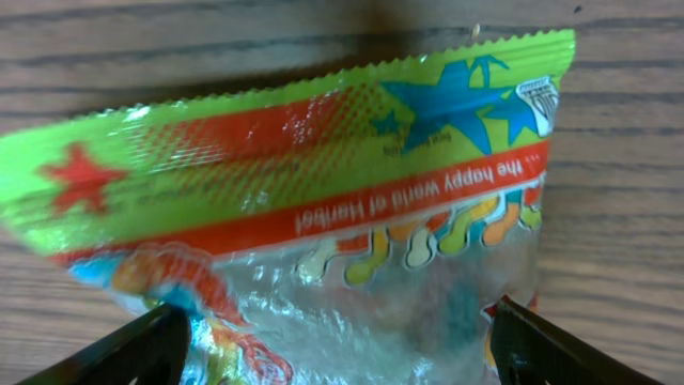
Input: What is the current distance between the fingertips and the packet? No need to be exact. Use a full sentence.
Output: Right now, the packet is 3 centimetres from the gripper tips.
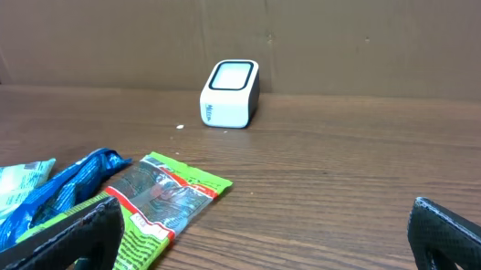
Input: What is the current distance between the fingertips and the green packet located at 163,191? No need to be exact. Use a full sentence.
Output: Right now, the green packet located at 163,191 is 30 centimetres from the gripper tips.
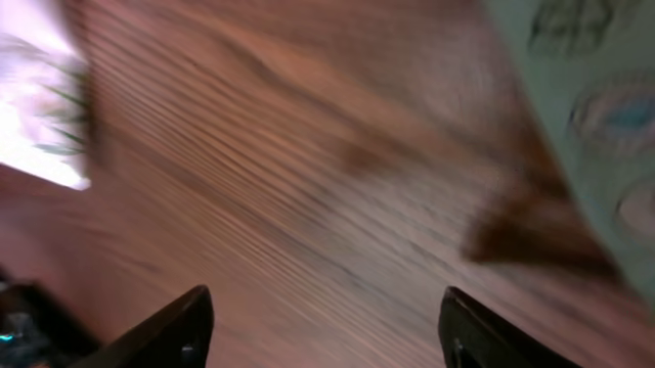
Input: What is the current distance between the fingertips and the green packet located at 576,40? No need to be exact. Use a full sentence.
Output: Right now, the green packet located at 576,40 is 9 centimetres from the gripper tips.
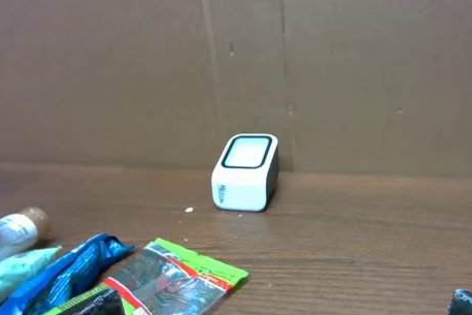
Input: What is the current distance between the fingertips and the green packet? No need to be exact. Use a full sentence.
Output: Right now, the green packet is 30 centimetres from the gripper tips.
